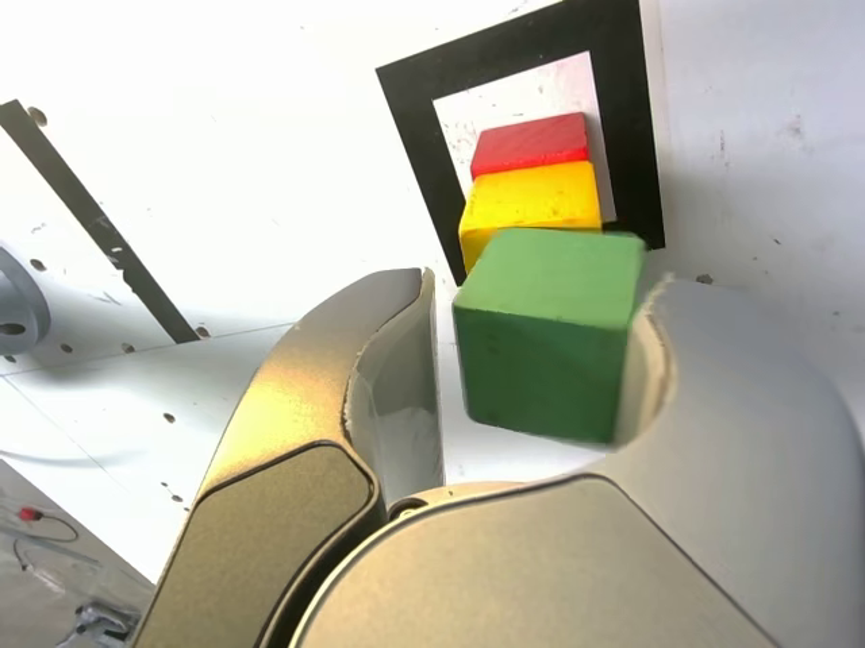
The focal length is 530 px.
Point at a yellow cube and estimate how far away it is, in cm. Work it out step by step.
Pixel: (529, 203)
Edges: (460, 226), (597, 199)
Size in the image = sqrt((597 - 460)^2 + (226 - 199)^2) = 140 px
True size: about 4.1 cm
Distance from the camera = focal length * true size / size in the image = 530 * 4.1 / 140 = 15.5 cm
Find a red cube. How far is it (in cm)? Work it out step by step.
Pixel: (531, 141)
Edges: (473, 155), (586, 135)
Size in the image = sqrt((586 - 473)^2 + (155 - 135)^2) = 115 px
True size: about 4.0 cm
Distance from the camera = focal length * true size / size in the image = 530 * 4.0 / 115 = 18.4 cm
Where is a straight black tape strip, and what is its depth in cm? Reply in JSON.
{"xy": [93, 223], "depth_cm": 28.3}
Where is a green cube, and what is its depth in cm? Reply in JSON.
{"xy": [549, 332], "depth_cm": 10.6}
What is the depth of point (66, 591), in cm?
277.3
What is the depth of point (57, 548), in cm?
253.2
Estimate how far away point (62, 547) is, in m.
2.511
